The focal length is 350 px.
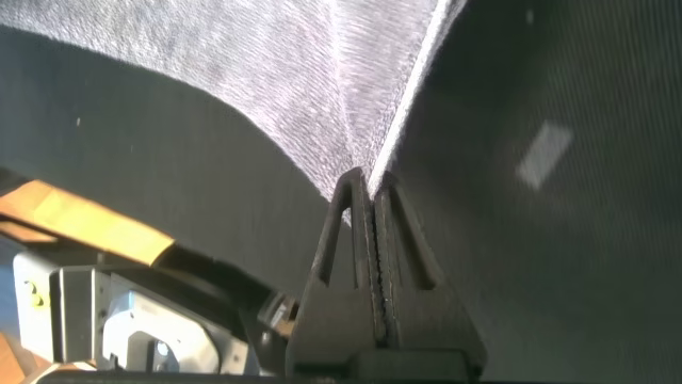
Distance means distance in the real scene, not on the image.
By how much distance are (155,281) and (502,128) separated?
38.4cm

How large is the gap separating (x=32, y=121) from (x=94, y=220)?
0.378 feet

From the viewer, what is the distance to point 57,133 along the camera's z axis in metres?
0.293

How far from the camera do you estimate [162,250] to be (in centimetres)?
41.3

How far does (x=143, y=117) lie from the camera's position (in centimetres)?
25.2

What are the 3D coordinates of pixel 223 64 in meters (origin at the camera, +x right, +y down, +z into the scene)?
(-0.071, -0.081, 0.213)

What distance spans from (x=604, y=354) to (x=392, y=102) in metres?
0.198

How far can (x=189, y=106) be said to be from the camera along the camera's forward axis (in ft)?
0.766

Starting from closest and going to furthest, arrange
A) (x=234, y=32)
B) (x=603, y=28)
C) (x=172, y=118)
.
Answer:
1. (x=603, y=28)
2. (x=234, y=32)
3. (x=172, y=118)

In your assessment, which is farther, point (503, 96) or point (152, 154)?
point (152, 154)

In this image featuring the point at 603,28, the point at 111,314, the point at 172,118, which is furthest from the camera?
the point at 111,314

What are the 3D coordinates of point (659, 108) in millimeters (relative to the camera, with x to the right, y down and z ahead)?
(139, -38, 149)

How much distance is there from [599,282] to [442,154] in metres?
0.112

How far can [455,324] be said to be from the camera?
0.271 ft

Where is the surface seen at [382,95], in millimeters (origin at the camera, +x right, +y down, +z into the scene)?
(24, -54, 188)

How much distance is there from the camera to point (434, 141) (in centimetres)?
18.8

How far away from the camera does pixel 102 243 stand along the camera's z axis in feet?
1.351

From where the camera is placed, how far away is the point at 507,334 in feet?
0.736

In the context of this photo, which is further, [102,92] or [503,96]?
[102,92]

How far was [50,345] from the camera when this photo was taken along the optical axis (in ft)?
1.334

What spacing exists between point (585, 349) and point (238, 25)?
0.934 ft

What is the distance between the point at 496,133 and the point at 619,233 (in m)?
0.081
